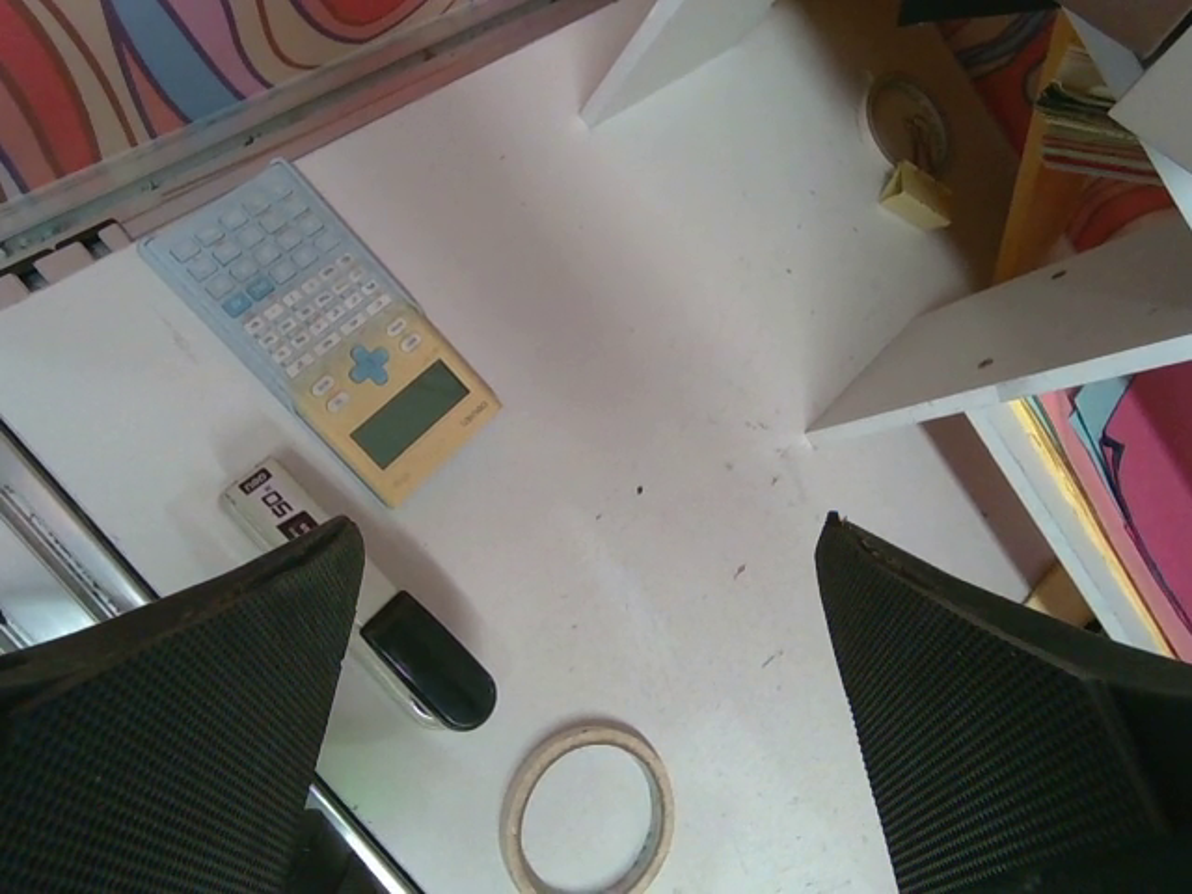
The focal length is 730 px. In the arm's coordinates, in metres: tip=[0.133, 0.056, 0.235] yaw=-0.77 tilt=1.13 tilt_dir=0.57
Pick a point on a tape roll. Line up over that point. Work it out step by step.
Tape roll: pixel (593, 734)
Going straight down, the gripper lands at: (386, 567)
Gap right in the image ≈ 0.108 m
Gap up in the image ≈ -0.084 m
Image right, in the arm's axes = (cos(yaw), sin(yaw)) = (cos(-0.77), sin(-0.77)) = (0.718, -0.696)
Image up, in the arm's axes = (-sin(yaw), cos(yaw)) = (0.696, 0.718)
Move = gap right × image right + gap up × image up = 0.108 × (0.718, -0.696) + (-0.084) × (0.696, 0.718) = (0.019, -0.135) m
New position = tip + move = (0.133, 0.056) + (0.019, -0.135) = (0.152, -0.079) m
Distance to move = √(0.019² + (-0.135)²) = 0.136 m
Lined up already (within 0.02 m)? 0.136 ≥ 0.02, so no
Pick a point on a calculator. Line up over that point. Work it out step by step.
Calculator: pixel (263, 261)
Going straight down, the gripper lands at: (386, 567)
Gap right in the image ≈ -0.066 m
Gap up in the image ≈ 0.139 m
Image right, in the arm's axes = (cos(yaw), sin(yaw)) = (cos(-0.77), sin(-0.77)) = (0.718, -0.696)
Image up, in the arm's axes = (-sin(yaw), cos(yaw)) = (0.696, 0.718)
Move = gap right × image right + gap up × image up = -0.066 × (0.718, -0.696) + 0.139 × (0.696, 0.718) = (0.049, 0.146) m
New position = tip + move = (0.133, 0.056) + (0.049, 0.146) = (0.182, 0.202) m
Distance to move = √(0.049² + 0.146²) = 0.154 m
Lined up already (within 0.02 m)? 0.154 ≥ 0.02, so no
